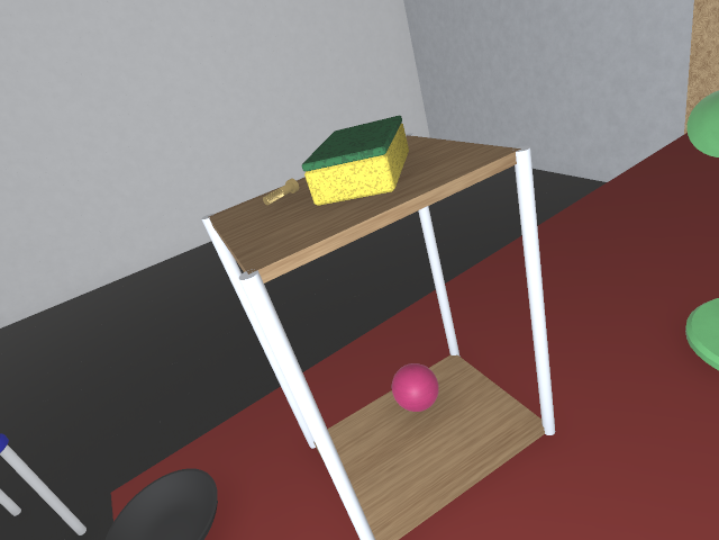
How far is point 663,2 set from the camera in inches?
80.45

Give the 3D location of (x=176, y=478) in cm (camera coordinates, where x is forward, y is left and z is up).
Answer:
(53.3, 22.0, -25.1)

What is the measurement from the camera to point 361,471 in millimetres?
488

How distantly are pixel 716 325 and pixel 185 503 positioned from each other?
65.8 cm

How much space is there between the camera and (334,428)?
553 mm

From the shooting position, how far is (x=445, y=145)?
1.307 ft

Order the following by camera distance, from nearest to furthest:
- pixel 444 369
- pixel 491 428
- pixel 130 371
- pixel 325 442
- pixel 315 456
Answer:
pixel 325 442 → pixel 491 428 → pixel 315 456 → pixel 444 369 → pixel 130 371

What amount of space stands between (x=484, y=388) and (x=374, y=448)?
0.152m

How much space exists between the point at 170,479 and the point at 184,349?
6.481 feet

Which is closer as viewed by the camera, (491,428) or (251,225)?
(251,225)

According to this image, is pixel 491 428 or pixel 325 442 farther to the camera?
pixel 491 428

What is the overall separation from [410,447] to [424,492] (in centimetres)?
5.7

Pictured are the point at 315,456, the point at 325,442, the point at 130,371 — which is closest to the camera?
the point at 325,442

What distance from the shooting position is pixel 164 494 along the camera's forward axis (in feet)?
1.733

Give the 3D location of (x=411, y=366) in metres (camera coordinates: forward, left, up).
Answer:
(0.529, -0.063, -0.115)

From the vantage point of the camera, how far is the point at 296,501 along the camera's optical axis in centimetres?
49.0

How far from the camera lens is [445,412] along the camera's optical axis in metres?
0.527

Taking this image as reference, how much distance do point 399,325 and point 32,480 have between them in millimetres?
1381

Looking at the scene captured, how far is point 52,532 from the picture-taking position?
1543 millimetres

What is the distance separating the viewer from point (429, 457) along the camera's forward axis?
0.480 meters

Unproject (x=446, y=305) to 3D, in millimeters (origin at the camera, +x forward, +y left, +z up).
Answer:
(569, -112, -46)

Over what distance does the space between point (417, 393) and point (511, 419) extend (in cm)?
10.8
